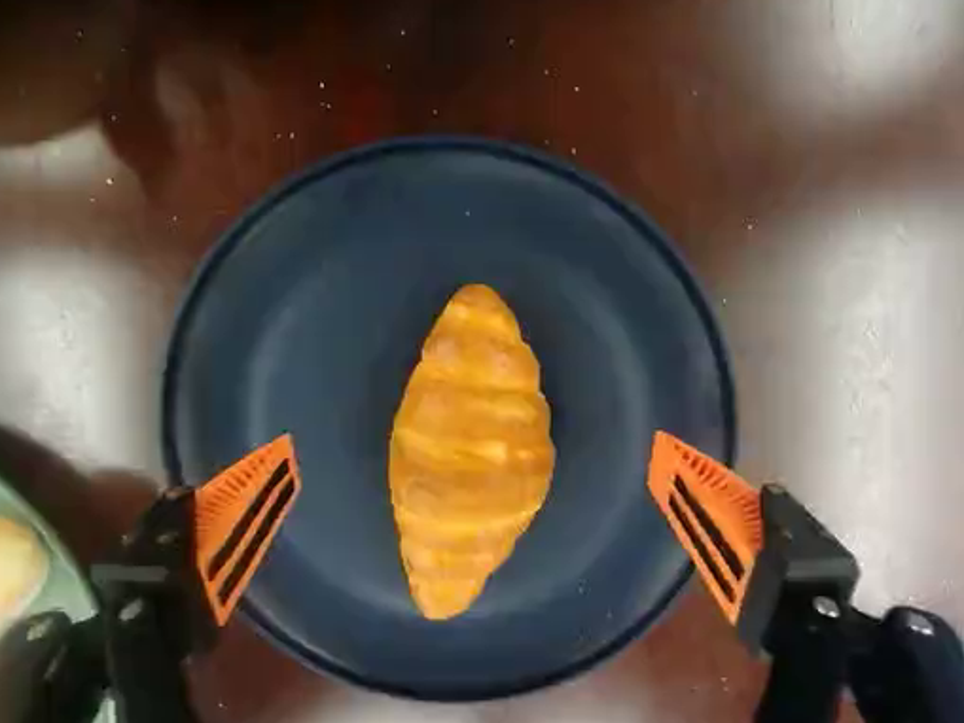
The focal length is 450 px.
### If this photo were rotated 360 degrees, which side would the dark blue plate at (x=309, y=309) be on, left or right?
left

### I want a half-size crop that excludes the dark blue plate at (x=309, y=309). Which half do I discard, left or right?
left

